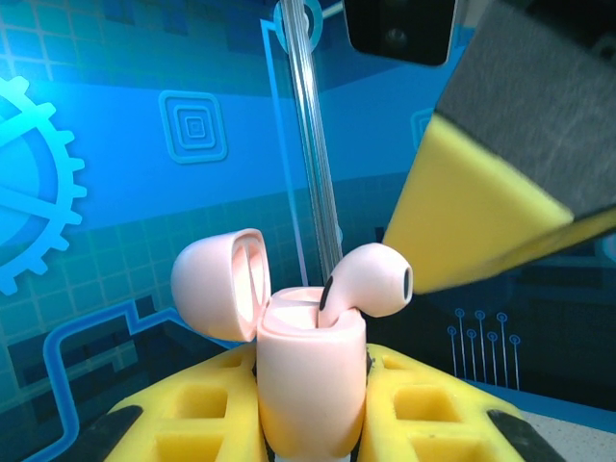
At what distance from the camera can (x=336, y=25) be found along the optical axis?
2.426 ft

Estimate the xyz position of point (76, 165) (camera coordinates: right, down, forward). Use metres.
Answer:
(-0.301, -0.085, 0.483)

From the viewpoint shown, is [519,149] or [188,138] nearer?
[519,149]

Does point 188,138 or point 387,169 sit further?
point 387,169

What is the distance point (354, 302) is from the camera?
76mm

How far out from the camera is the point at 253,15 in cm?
72.0

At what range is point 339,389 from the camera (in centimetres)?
6.4

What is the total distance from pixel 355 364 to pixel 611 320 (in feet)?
2.211

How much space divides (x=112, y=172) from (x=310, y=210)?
0.420 meters

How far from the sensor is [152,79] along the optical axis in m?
0.565

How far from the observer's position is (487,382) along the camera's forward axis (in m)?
0.698

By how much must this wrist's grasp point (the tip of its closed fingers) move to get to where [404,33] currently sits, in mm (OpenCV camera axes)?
(34, -107, 44)

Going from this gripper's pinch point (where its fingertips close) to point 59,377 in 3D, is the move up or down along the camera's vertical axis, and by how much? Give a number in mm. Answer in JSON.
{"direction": "down", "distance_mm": 148}

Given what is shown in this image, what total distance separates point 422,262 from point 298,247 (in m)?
0.712

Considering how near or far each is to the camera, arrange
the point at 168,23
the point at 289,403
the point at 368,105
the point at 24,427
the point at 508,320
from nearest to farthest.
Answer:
the point at 289,403
the point at 24,427
the point at 168,23
the point at 508,320
the point at 368,105

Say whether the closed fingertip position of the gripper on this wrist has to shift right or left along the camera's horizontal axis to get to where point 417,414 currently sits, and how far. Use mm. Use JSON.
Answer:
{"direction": "right", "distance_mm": 19}

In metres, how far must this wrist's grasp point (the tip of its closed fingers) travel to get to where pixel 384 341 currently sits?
0.783

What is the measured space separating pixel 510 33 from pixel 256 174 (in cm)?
65.4

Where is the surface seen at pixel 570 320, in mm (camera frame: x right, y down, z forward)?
(419, 145, 592)

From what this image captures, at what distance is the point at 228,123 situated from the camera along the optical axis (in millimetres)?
671

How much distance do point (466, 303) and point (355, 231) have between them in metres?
0.263

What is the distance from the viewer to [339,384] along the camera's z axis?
64mm

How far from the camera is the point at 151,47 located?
56.5 cm

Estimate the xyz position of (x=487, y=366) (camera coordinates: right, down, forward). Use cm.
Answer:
(33.5, 25.3, 69.3)

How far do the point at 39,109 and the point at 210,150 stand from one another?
247mm

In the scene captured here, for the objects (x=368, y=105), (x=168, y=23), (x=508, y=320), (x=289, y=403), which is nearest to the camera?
(x=289, y=403)

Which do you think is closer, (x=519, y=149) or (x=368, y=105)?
(x=519, y=149)
